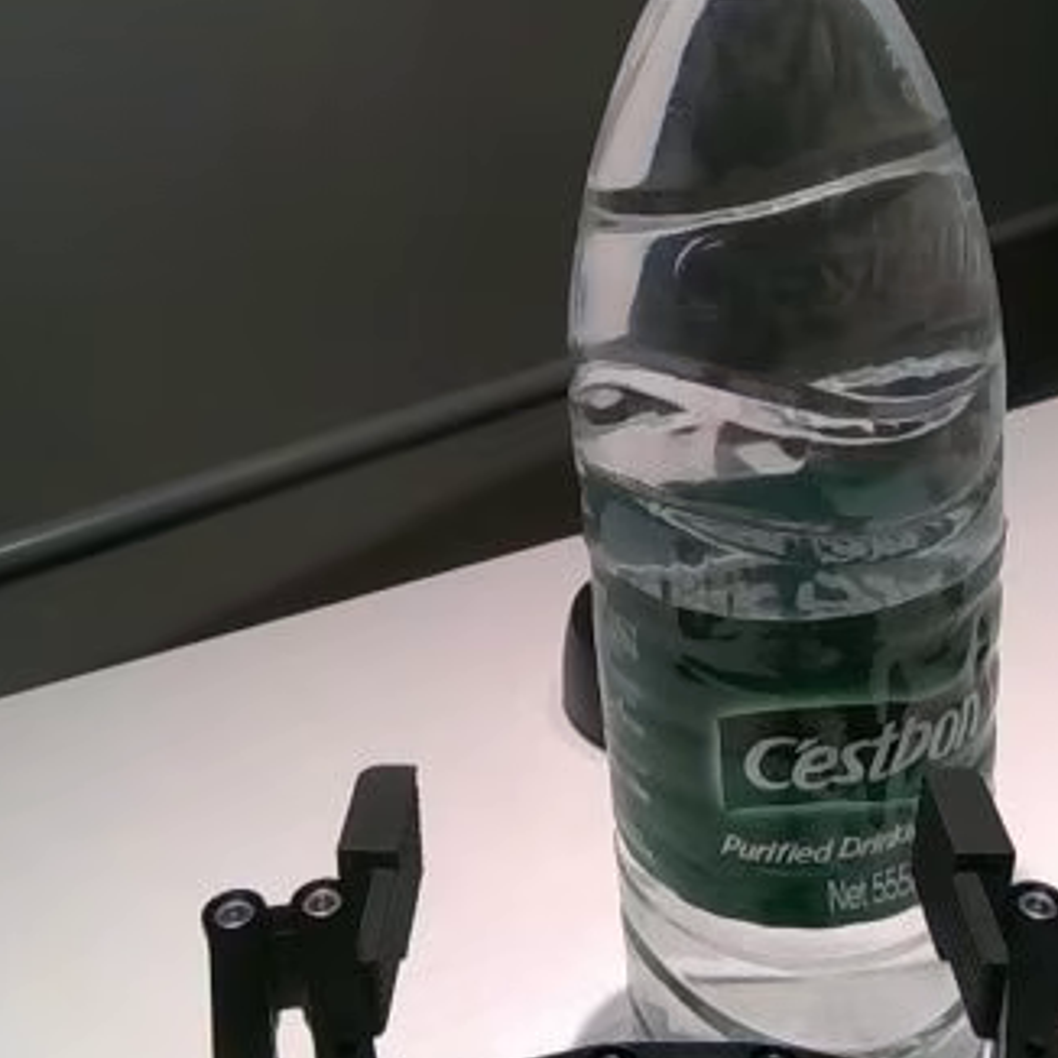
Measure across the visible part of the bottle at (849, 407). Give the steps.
Physical size ≈ 6.1 cm
Edge pixels: (568, 405), (1003, 409)
Size in pixels = sqrt((1003 - 568)^2 + (409 - 405)^2) = 435 px
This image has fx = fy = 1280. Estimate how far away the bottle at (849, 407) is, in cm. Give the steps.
Depth = focal length * physical size / size in pixels = 1280 * 6.1 / 435 = 17.9 cm
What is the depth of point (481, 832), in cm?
32.9
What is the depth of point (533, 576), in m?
0.462
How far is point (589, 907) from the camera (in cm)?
29.9
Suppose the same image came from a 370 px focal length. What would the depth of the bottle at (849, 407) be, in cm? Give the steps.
Depth = focal length * physical size / size in pixels = 370 * 6.1 / 435 = 5.2 cm
